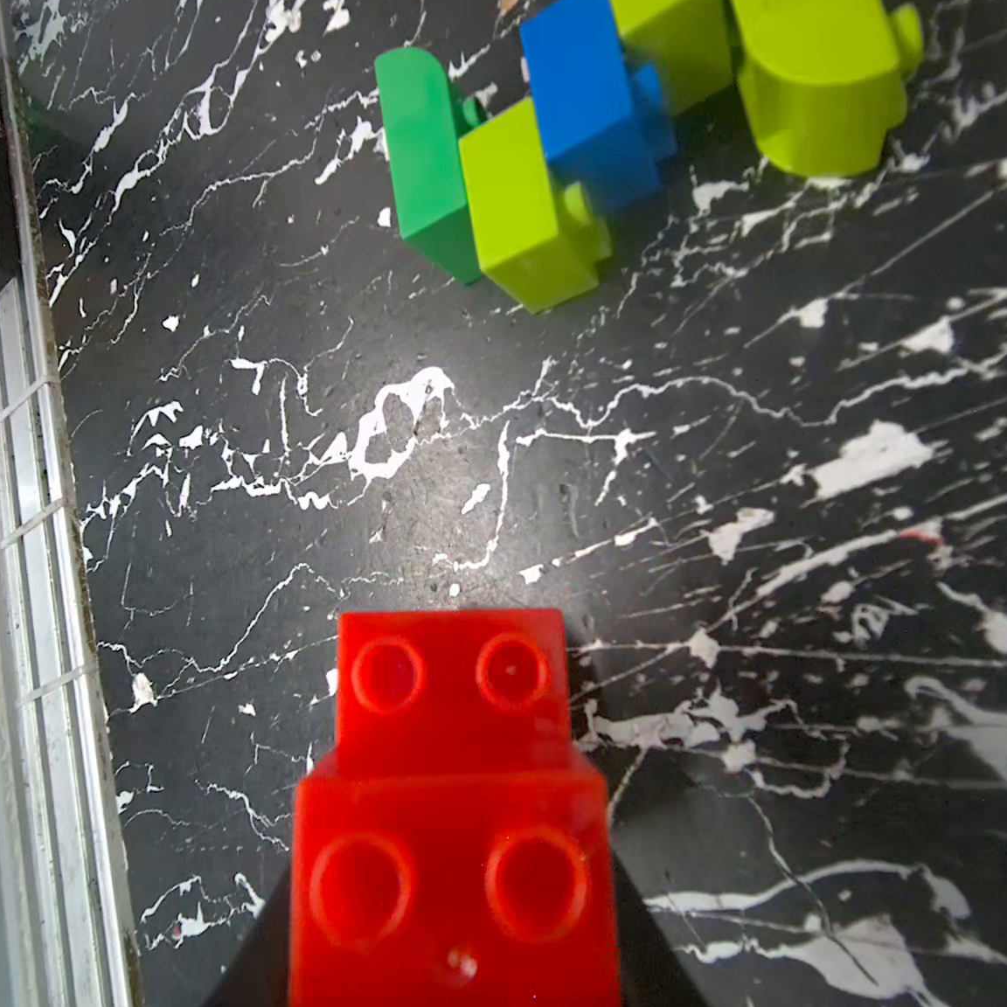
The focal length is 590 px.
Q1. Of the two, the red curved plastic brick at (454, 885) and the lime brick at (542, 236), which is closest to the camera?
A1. The red curved plastic brick.

